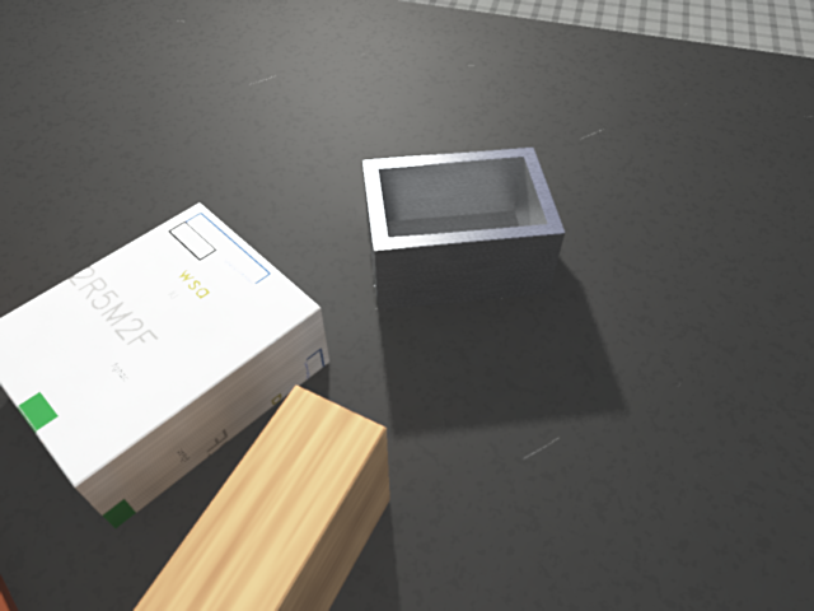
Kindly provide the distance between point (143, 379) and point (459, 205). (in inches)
about 8 inches
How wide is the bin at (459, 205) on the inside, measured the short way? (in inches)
about 2 inches
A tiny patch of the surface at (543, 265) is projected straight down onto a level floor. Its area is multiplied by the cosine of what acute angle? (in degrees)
about 90 deg
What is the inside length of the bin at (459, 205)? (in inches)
about 3 inches
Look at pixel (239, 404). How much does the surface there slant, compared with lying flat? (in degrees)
about 90 deg
